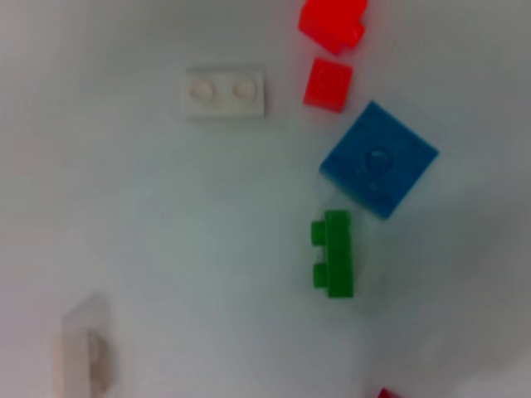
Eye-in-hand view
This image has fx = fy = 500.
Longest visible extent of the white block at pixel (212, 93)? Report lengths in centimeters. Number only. 3.2
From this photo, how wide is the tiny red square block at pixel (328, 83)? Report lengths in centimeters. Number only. 1.6
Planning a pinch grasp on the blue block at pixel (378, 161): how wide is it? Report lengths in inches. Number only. 1.2
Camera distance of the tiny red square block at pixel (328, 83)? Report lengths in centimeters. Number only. 19.2
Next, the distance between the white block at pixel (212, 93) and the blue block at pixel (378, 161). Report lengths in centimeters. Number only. 6.8
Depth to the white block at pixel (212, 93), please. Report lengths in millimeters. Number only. 192
